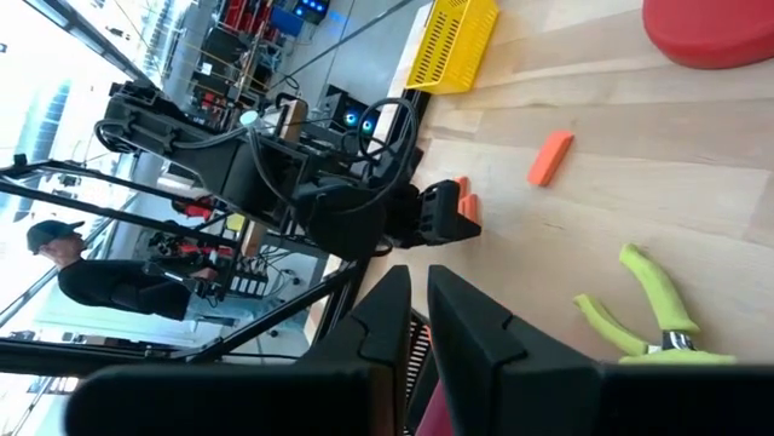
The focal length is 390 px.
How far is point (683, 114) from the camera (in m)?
0.301
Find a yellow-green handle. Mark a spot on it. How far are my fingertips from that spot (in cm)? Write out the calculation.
Where the fingertips would meet: at (423, 282), depth ≈ 10.9 cm
Yellow-green handle: at (673, 319), depth ≈ 25.0 cm
Ahead = object depth − fingertip depth = 25.0 − 10.9 = 14.1 cm
Right of the fingertips ≈ 17.4 cm
Down from the fingertips ≈ 4.8 cm
Straight-line distance = √(ahead² + right² + down²) = √(14.1² + 17.4² + 4.8²) = 22.9 cm
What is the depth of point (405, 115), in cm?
70.4
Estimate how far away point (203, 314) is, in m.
1.985
